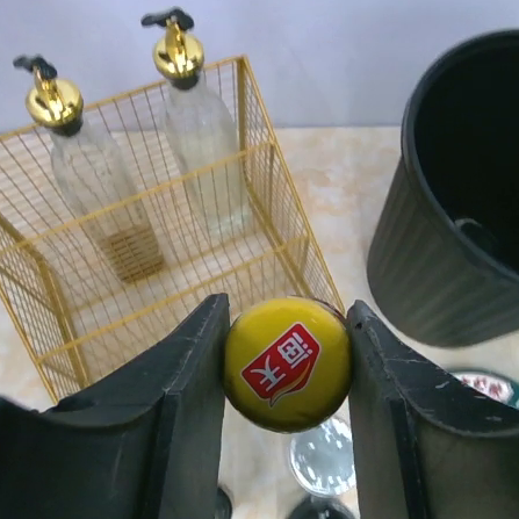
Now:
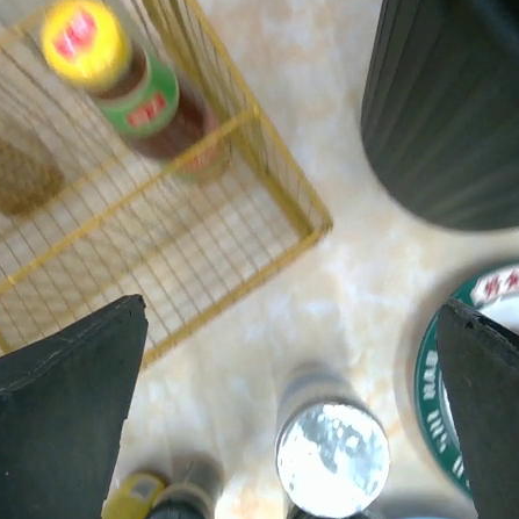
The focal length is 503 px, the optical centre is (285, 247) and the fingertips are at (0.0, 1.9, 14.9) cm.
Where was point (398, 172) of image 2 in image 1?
[387, 294]
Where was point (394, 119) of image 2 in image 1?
[388, 257]
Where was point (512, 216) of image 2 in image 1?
[463, 332]
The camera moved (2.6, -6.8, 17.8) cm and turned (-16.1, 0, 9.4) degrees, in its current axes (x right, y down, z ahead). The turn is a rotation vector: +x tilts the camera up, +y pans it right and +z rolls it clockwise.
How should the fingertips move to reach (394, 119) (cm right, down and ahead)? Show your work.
Match in image 1: (388, 257)
Lens distortion: small
Without the rotation = (388, 257) rotated by (16.1, 0, -9.4) degrees = (380, 95)
Shift in y = 95 - 119 = -24 px
Pixels from centre = 95 - 247 = -152 px
Depth = (focal length * move down - pixels from centre * move ahead) / shift = (503 * (-6.8) - (-152) * 17.8) / (-24) = (-3420.4 - (-2705.6)) / (-24) = -714.8 / (-24) = 29.8 cm
Right of the camera = (x - centre x) * depth / focal length = (394 - 285) * 29.8 / 503 = 6.5 cm
Down from the camera = (y - centre y) * depth / focal length = (119 - 247) * 29.8 / 503 = -7.6 cm
From the fingertips = (right, down, depth) - fingertips = (6.5, -7.6, 29.8) - (0.0, 1.9, 14.9) = (6.5, -9.5, 14.9) cm
Between the fingers? no
